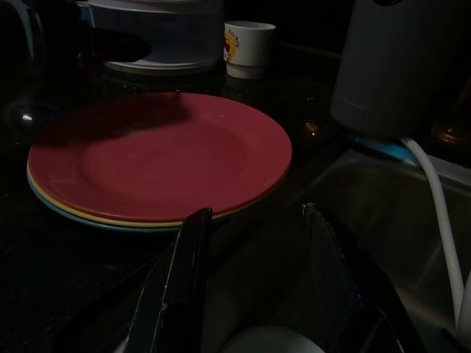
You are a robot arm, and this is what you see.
Operator: Does the small cup at 247,40 have a width larger than 5 centimetres?
Robot: yep
Operator: Depth of the small cup at 247,40 from the viewer? No need to be exact. Don't use digits.
Robot: forty-six centimetres
Operator: Quick one: depth of the blue plate at 45,201? No need to be exact. Don't use digits.
Robot: nineteen centimetres
Operator: Next, the distance between the small cup at 247,40 and the blue plate at 45,201. No need to be exact. Don't use digits.
Robot: thirty-eight centimetres
